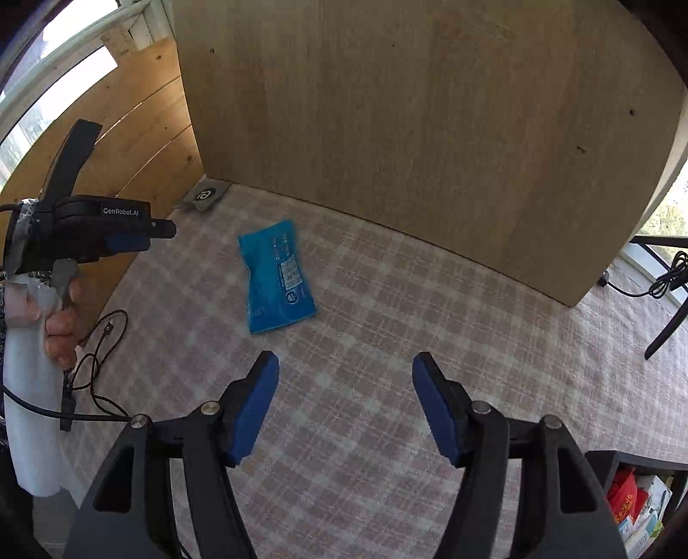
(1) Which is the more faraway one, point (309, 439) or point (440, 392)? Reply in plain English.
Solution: That's point (309, 439).
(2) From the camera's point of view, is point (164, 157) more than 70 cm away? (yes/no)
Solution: No
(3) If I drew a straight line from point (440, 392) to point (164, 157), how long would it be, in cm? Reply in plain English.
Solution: Close to 43.9 cm.
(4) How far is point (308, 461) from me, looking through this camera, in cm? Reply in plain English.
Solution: Estimated at 17.9 cm.
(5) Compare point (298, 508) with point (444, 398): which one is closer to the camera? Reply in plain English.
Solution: Point (444, 398), it seems.
